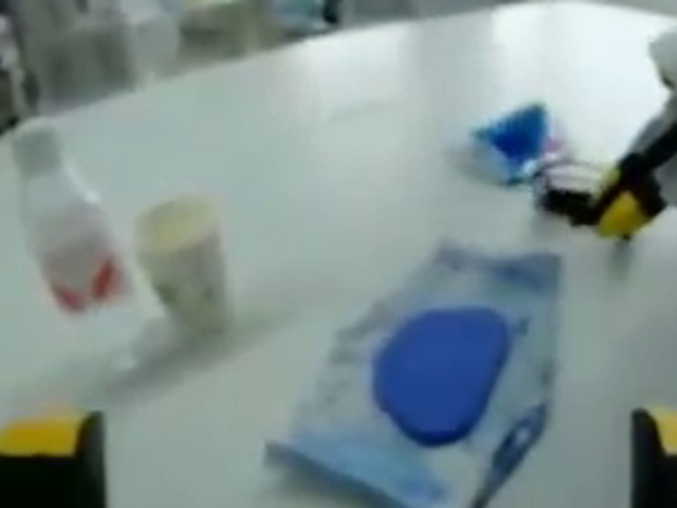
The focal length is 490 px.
- nearest to cam (the spot at x=198, y=230|the spot at x=228, y=260): the spot at x=198, y=230
- nearest to cam (the spot at x=144, y=33|the spot at x=70, y=196): the spot at x=70, y=196
- nearest to cam (the spot at x=267, y=8|the spot at x=170, y=82): the spot at x=170, y=82
- the spot at x=107, y=138 distance from viewpoint: 75.4 cm
- the spot at x=144, y=33 → the spot at x=107, y=138 length: 251.0 cm
